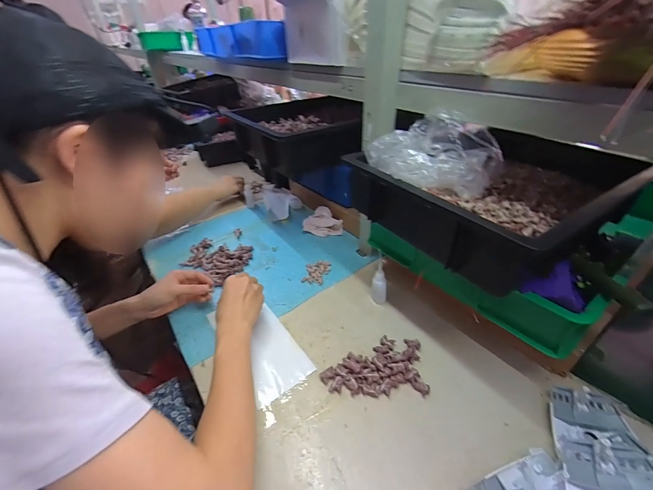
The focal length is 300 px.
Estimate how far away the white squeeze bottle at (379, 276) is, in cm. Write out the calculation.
Opposite edges: (380, 253), (380, 305)
Real span ~ 9.4 cm
Span in pixels = 305 - 253 = 52 px
Distance = focal length * real span / span in pixels = 300 * 9.4 / 52 = 54.2 cm
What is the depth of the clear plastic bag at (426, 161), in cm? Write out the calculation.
Opposite edges: (372, 141), (488, 186)
Real span ~ 18.2 cm
Span in pixels = sqrt((488 - 372)**2 + (186 - 141)**2) = 124 px
Distance = focal length * real span / span in pixels = 300 * 18.2 / 124 = 44.0 cm
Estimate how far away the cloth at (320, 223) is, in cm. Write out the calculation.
Opposite edges: (302, 222), (342, 222)
Real span ~ 10.1 cm
Span in pixels = 342 - 302 = 40 px
Distance = focal length * real span / span in pixels = 300 * 10.1 / 40 = 75.8 cm
